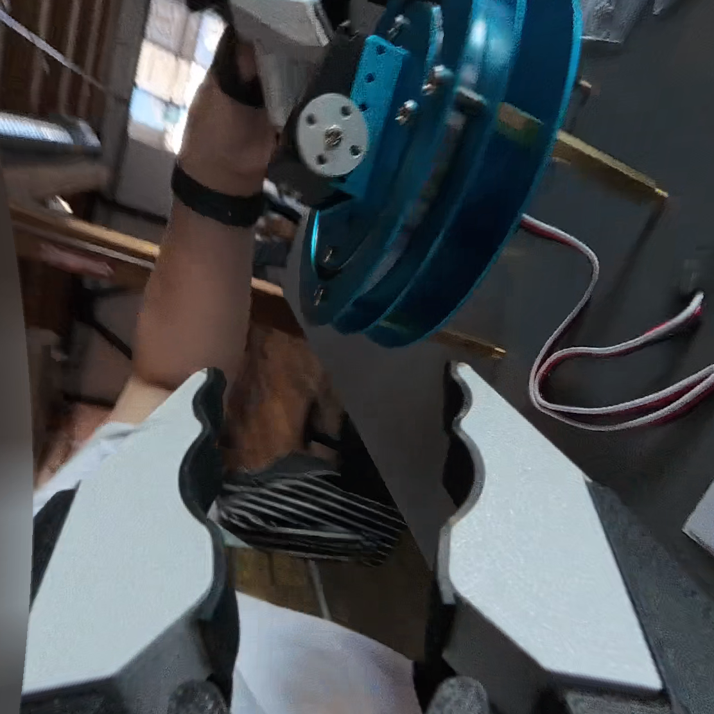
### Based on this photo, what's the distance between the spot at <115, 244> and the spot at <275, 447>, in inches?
around 87 in

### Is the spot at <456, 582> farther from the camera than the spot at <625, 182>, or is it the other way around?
the spot at <625, 182>

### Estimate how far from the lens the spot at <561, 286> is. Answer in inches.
around 7 in

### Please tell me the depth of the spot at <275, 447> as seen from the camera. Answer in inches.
around 185 in

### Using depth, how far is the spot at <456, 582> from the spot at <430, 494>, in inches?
around 6 in

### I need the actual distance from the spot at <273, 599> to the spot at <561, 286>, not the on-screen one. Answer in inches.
around 117 in

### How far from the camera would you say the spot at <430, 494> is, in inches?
around 9 in

